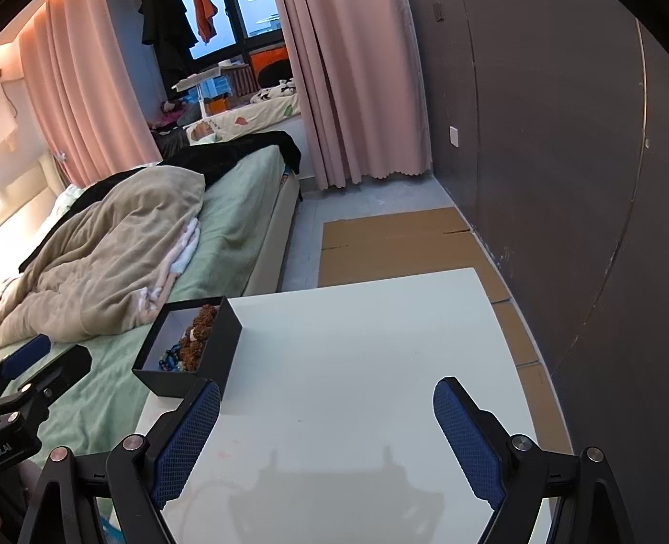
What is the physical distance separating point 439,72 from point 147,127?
1743 mm

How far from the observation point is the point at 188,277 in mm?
528

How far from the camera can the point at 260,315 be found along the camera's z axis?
1.276 feet

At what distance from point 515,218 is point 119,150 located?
2.268 metres

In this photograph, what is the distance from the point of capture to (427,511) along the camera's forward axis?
0.554 ft

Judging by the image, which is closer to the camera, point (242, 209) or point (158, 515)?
point (158, 515)

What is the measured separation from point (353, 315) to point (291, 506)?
22.8cm

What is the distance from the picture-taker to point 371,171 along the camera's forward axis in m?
1.665

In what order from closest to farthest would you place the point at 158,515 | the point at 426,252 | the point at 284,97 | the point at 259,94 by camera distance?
the point at 158,515
the point at 426,252
the point at 284,97
the point at 259,94

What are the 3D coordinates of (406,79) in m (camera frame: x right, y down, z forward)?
(0.379, -1.018, 1.276)

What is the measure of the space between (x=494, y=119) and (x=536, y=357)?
75.3cm

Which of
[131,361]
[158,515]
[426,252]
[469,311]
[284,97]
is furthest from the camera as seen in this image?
[284,97]

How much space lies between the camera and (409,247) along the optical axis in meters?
1.186

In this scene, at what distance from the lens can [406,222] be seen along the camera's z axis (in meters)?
1.335

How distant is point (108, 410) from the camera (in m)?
0.289

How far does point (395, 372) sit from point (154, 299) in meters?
0.429

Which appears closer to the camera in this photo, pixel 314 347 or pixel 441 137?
pixel 314 347

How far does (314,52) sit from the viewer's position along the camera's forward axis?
1.201 meters

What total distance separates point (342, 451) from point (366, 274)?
2.953 ft

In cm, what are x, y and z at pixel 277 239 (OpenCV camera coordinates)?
(-20.6, -12.0, 106.4)

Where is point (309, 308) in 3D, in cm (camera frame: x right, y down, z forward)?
(-3.3, 4.8, 38.2)

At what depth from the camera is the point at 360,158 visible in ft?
5.316

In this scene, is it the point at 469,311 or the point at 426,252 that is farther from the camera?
the point at 426,252
